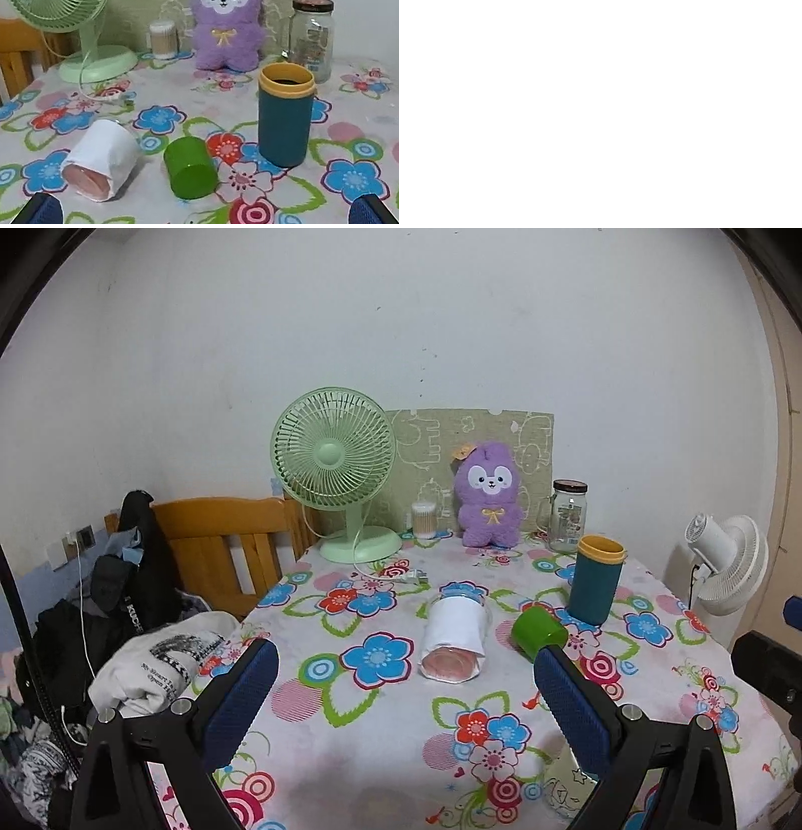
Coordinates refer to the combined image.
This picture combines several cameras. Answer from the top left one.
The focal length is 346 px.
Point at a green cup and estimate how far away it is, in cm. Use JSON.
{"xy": [189, 167], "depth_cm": 33.2}
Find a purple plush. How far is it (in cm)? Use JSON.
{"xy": [227, 24], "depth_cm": 61.6}
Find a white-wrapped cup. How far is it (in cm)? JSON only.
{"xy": [101, 160], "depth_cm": 33.3}
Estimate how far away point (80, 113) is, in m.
0.534
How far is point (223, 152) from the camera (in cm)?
42.7
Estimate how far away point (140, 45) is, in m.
0.779
